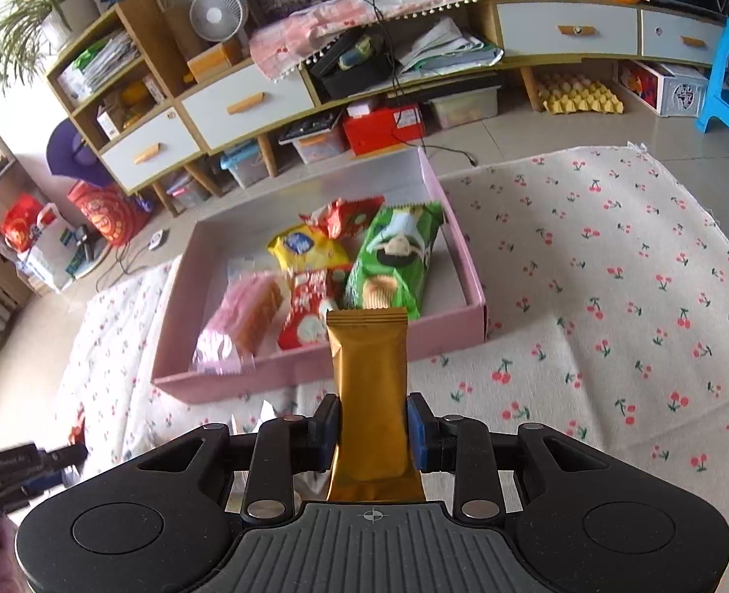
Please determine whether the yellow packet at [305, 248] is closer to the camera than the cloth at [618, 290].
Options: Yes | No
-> No
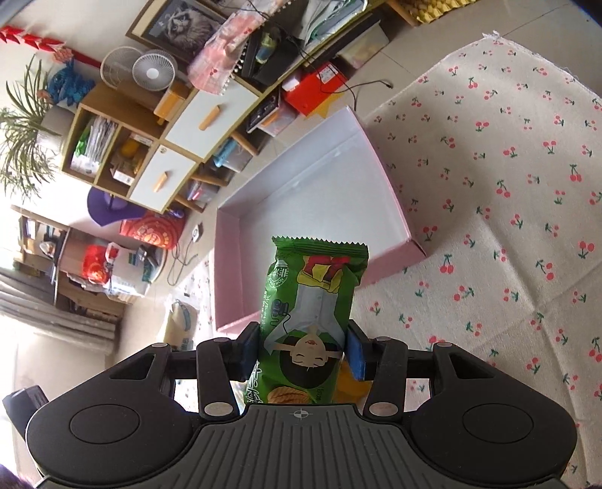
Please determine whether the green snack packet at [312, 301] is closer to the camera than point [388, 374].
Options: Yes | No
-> No
